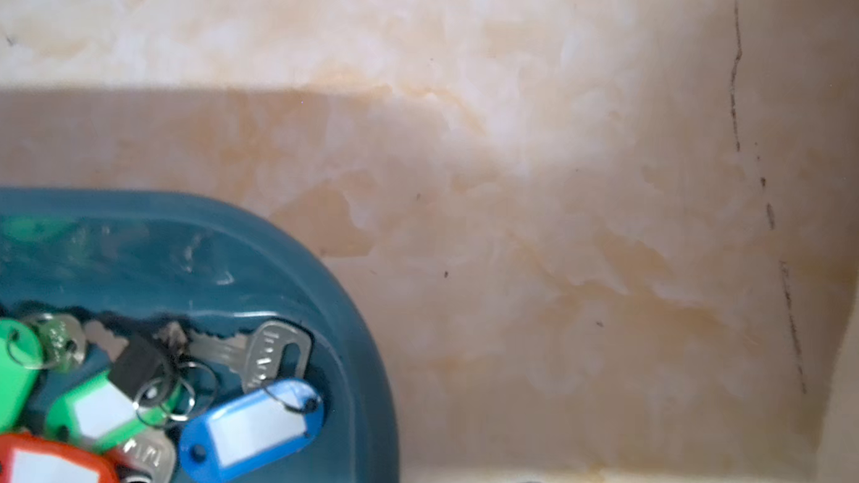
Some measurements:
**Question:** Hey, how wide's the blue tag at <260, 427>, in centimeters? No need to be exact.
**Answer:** 2 centimeters

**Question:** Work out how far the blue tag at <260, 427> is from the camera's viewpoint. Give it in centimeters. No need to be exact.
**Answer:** 13 centimeters

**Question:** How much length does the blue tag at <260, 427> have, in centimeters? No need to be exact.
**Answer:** 5 centimeters

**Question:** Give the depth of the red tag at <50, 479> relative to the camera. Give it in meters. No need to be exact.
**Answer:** 0.13 meters

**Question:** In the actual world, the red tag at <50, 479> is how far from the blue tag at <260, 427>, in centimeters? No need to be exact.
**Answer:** 7 centimeters

